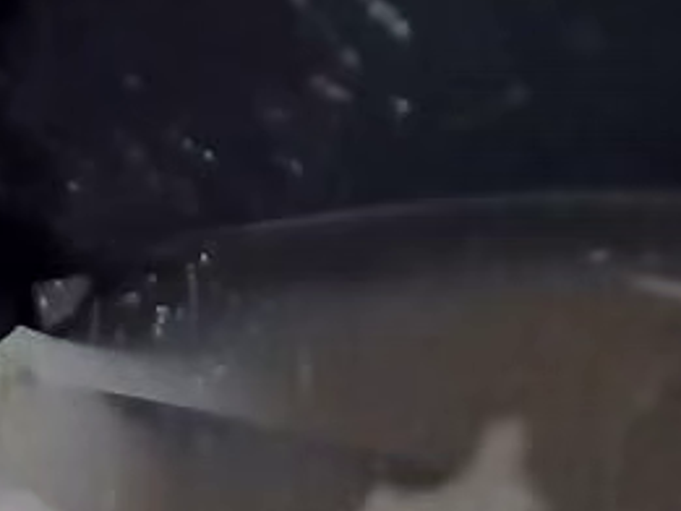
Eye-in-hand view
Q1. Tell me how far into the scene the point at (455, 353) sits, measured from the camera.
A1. 0.072 metres

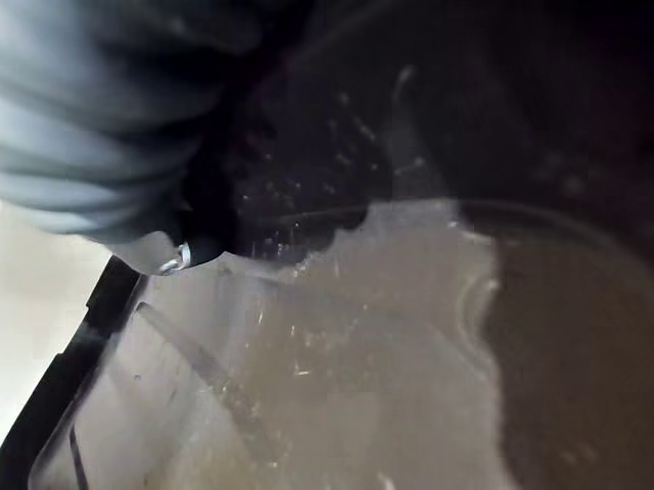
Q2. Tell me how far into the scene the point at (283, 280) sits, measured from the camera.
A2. 0.087 metres

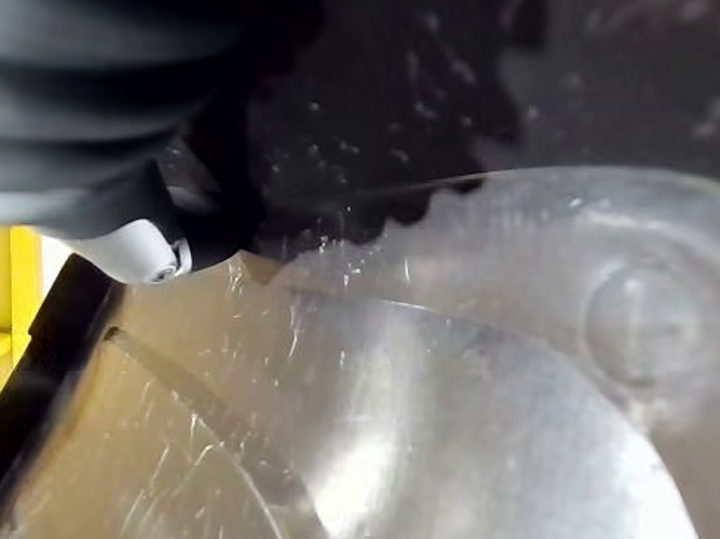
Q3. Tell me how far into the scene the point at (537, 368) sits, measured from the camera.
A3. 0.064 metres

